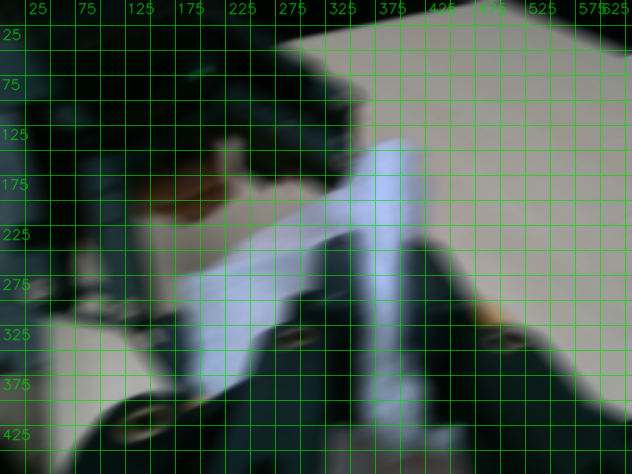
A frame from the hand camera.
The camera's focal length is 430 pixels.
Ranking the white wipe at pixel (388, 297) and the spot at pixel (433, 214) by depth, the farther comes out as the spot at pixel (433, 214).
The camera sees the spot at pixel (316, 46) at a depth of 0.503 metres.
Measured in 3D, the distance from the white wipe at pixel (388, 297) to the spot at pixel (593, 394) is 0.181 metres.
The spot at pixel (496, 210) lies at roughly 0.296 metres from the camera.
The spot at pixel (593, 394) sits 0.204 metres from the camera.
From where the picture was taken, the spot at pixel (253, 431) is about 0.051 metres away.
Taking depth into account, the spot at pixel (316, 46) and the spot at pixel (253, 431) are 0.515 metres apart.
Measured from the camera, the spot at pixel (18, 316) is 1.044 metres away.
